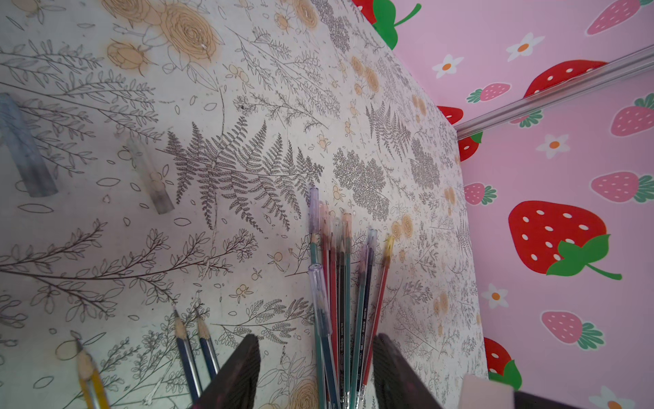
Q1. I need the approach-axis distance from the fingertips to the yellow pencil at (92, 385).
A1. 0.6 centimeters

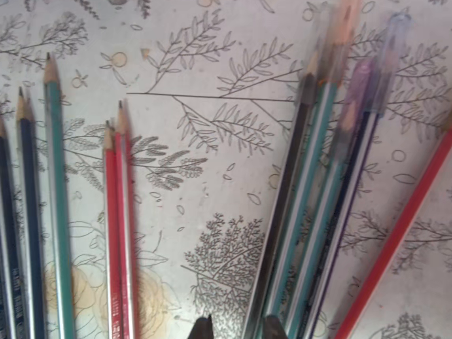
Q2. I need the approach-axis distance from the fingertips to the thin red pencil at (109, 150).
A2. 7.2 centimeters

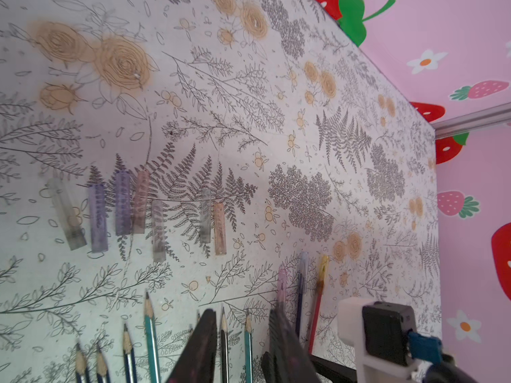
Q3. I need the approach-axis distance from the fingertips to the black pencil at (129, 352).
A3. 3.6 centimeters

